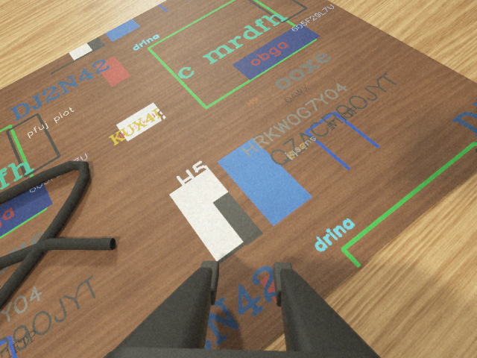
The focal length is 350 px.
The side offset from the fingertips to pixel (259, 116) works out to 7 millimetres right.
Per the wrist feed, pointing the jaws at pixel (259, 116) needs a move up.
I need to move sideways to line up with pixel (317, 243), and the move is 33 millimetres right.
